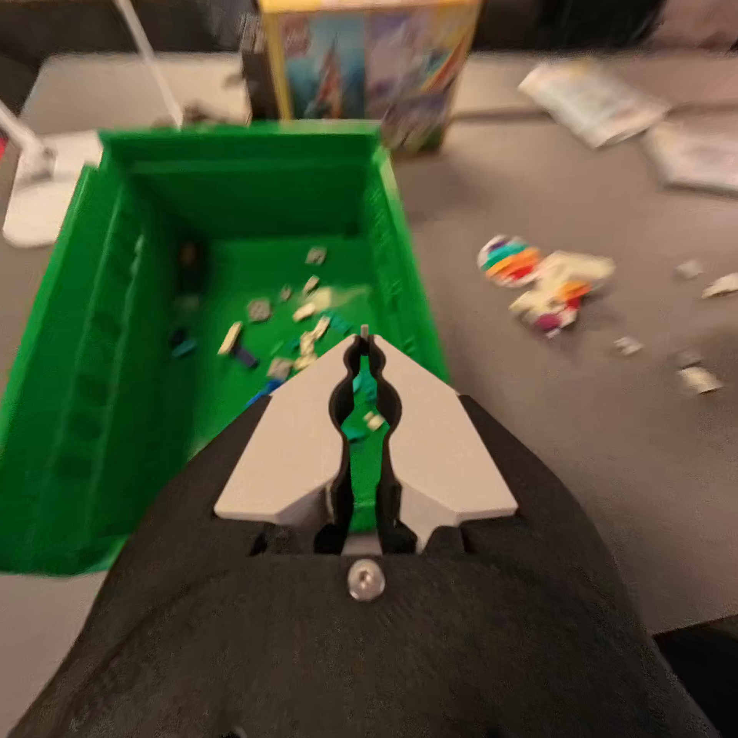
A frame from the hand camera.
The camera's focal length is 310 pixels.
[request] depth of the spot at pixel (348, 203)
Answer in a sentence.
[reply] Its depth is about 30.0 cm.
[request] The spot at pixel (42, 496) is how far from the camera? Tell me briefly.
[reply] Roughly 15.3 cm from the viewpoint.
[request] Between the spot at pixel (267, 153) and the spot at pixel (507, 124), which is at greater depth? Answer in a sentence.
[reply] The spot at pixel (507, 124) is the more distant one.
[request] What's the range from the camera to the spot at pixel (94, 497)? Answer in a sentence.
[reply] The spot at pixel (94, 497) sits about 17.8 cm away.
